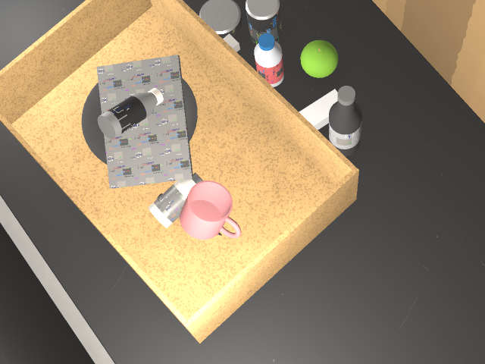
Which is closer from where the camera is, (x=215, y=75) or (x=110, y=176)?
(x=110, y=176)

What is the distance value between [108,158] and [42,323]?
60.2 centimetres

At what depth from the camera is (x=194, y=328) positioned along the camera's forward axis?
5.297 feet

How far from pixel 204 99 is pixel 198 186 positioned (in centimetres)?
24.4

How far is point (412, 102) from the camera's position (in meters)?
1.85

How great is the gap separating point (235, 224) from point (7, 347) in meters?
0.46

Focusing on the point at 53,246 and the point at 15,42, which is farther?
the point at 15,42

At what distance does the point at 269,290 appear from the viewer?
5.746 feet

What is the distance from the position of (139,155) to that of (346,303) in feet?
1.55

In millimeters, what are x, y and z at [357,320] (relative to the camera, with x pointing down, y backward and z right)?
(252, -1720, 209)

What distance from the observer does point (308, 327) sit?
67.86 inches

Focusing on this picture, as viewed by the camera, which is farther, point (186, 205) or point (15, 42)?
point (15, 42)

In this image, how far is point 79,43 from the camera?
1.86 m

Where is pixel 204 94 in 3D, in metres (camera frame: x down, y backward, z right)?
(-0.175, -1.886, -0.075)

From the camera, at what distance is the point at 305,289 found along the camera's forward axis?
1.75 metres

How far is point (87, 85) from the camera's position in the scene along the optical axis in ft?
6.28

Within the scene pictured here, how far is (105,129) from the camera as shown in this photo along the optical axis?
169.9cm
